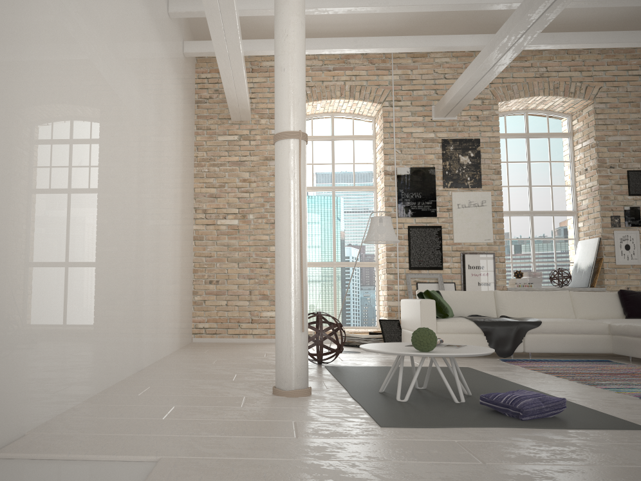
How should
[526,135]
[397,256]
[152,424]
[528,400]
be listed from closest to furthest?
[152,424], [528,400], [397,256], [526,135]

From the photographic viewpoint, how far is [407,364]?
621 cm

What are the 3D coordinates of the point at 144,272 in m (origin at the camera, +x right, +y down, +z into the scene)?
(-1.72, 0.31, 5.46)

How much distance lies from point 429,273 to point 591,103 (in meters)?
3.69

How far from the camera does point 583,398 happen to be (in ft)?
14.2

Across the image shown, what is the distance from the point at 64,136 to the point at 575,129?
890 centimetres

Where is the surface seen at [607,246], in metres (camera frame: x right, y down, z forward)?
(4.27, 0.08, 9.32)

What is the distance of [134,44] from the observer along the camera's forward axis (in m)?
5.08

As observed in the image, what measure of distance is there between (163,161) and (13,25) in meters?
3.79

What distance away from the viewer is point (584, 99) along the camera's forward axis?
9525mm

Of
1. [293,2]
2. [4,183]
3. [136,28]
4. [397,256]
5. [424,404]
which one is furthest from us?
[397,256]

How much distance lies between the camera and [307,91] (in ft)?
30.2

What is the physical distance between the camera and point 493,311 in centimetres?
772

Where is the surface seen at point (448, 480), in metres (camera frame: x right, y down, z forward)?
(0.49, 0.92, 2.30)

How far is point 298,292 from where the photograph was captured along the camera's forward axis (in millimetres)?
4137

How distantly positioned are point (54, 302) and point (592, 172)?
871cm

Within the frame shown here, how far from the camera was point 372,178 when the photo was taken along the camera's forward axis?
9860mm

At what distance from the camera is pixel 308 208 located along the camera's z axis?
972 cm

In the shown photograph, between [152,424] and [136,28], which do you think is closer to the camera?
[152,424]

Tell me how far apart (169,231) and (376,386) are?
3.40 meters

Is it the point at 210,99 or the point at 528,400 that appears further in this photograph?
the point at 210,99

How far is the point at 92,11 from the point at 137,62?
1.32 m

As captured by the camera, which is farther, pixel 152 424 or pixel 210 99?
pixel 210 99
